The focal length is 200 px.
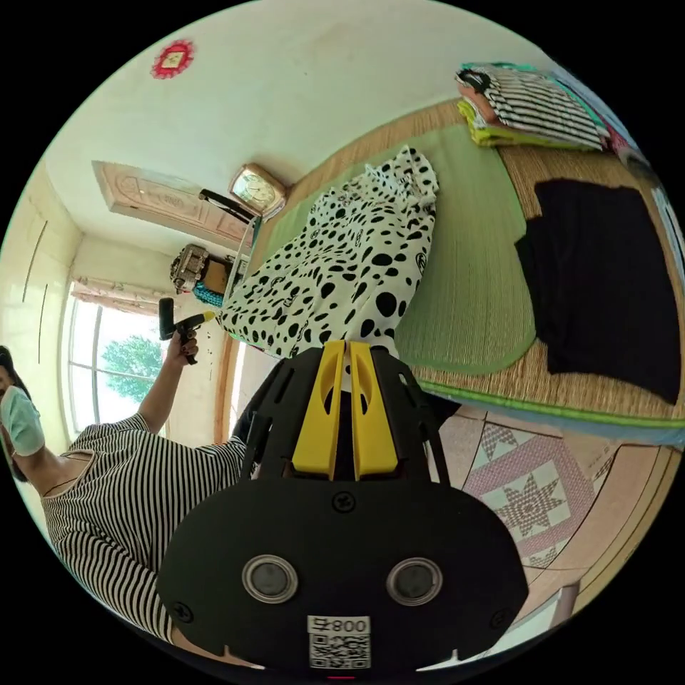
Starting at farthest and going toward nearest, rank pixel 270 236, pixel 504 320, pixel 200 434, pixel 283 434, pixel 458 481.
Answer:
1. pixel 200 434
2. pixel 270 236
3. pixel 458 481
4. pixel 504 320
5. pixel 283 434

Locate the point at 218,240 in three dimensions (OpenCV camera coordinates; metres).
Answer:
(-1.491, -1.291, 1.913)

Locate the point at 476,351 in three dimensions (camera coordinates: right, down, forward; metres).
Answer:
(0.215, 0.005, 0.283)

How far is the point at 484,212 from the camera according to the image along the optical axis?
11.30 inches

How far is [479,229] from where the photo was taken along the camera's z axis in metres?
0.295

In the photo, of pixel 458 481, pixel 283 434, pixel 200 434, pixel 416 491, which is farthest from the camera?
pixel 200 434

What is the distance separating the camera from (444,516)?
0.039 m

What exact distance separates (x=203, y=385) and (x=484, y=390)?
3.697 meters

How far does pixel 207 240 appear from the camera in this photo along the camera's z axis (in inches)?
72.57

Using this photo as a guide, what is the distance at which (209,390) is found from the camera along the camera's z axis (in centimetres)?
293.5

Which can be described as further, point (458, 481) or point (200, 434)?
point (200, 434)

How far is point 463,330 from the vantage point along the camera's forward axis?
30.3cm

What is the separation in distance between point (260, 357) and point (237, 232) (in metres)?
1.433

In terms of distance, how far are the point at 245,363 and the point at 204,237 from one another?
168.0 centimetres

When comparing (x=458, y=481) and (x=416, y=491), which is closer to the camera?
(x=416, y=491)

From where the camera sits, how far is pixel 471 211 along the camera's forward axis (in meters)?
0.306

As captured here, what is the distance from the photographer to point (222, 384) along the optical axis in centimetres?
307.2

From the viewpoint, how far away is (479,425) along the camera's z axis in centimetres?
74.1

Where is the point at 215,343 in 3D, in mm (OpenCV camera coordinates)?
(-2113, -82, 2921)

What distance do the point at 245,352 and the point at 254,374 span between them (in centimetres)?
48.6

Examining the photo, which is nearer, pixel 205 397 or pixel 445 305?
pixel 445 305

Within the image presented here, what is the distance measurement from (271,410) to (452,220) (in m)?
0.473

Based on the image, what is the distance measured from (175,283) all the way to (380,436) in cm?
285.2
